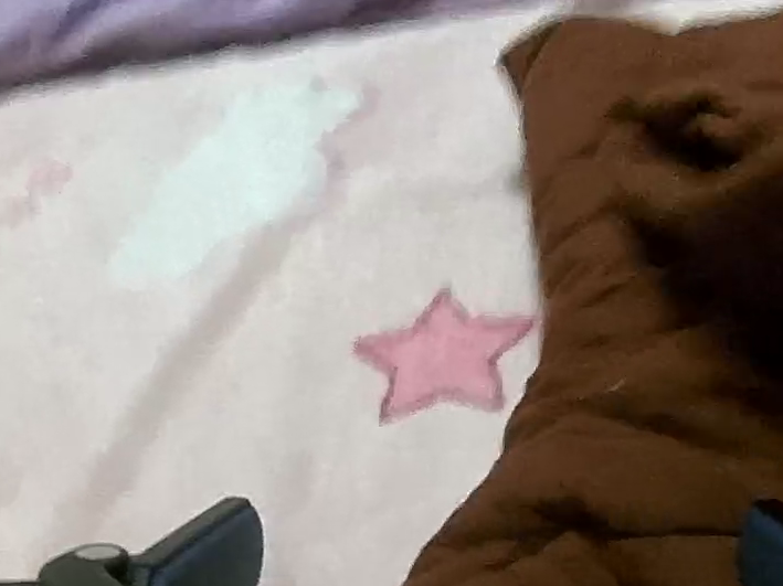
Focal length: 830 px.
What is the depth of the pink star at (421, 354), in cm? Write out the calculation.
Physical size ≈ 4.7 cm
Opposite edges: (361, 361), (518, 344)
Size in the image = √((518 - 361)² + (361 - 344)²) = 158 px
Distance from the camera = focal length · physical size / size in the image = 830 · 4.7 / 158 = 24.7 cm
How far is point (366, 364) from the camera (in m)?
0.241
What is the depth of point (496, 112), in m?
0.334
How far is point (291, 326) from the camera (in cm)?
25.7
